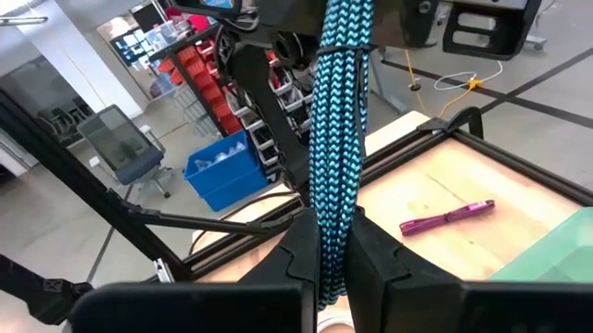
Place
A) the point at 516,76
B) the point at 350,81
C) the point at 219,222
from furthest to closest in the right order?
1. the point at 516,76
2. the point at 219,222
3. the point at 350,81

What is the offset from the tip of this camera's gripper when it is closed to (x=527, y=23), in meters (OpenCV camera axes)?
(0.102, -0.090, 0.036)

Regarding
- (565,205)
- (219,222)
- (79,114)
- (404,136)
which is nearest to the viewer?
(565,205)

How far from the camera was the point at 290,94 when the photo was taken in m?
2.277

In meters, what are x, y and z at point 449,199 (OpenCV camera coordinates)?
(0.300, 0.060, 0.590)

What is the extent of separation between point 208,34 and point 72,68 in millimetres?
3888

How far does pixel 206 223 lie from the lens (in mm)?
657

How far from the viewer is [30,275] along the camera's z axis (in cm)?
63.8

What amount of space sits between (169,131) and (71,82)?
1.927 m

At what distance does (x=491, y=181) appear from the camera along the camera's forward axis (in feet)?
1.895

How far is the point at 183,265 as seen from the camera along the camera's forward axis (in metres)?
0.709

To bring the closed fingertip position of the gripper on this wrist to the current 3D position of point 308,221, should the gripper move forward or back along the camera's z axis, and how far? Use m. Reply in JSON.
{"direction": "back", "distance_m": 0.018}

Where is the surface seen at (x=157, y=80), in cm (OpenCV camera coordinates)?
(-241.3, -151.0, 512.1)

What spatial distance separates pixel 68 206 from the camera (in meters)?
4.175

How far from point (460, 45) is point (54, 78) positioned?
6.145m

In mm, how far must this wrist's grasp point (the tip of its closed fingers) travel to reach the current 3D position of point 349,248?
27

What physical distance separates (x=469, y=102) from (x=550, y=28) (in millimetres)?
1210

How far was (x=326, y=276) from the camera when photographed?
0.091 metres

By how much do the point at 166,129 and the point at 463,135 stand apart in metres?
4.465

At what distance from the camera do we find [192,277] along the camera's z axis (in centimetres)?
71.5

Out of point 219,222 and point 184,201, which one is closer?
point 219,222

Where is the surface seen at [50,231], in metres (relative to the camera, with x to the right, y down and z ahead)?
(-3.094, 0.787, 3.721)

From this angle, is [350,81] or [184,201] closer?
[350,81]

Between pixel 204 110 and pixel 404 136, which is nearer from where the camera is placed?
pixel 404 136

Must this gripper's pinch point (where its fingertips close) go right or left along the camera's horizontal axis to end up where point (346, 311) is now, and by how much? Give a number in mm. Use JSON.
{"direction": "right", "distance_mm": 71}

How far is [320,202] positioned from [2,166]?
727.1cm

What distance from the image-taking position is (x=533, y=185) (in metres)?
0.534
